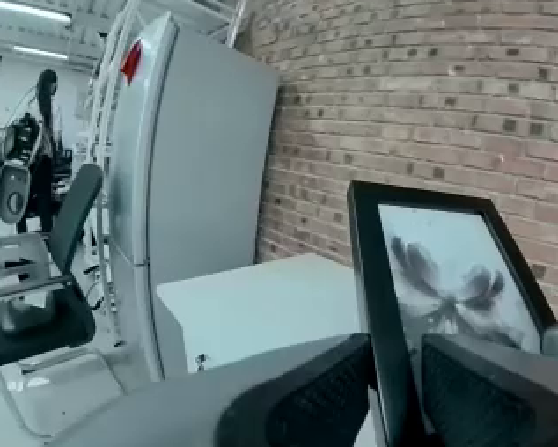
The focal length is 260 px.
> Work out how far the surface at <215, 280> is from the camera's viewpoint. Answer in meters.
The surface at <215, 280> sits about 0.796 m away.
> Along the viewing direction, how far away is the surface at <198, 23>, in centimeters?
Close to 147.2 cm.
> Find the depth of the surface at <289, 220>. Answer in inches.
Somewhere near 48.0 in.
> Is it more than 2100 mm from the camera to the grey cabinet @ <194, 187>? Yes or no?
no
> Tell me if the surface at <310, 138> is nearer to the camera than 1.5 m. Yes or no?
yes
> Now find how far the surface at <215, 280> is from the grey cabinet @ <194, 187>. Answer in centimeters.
Around 40.7 cm.
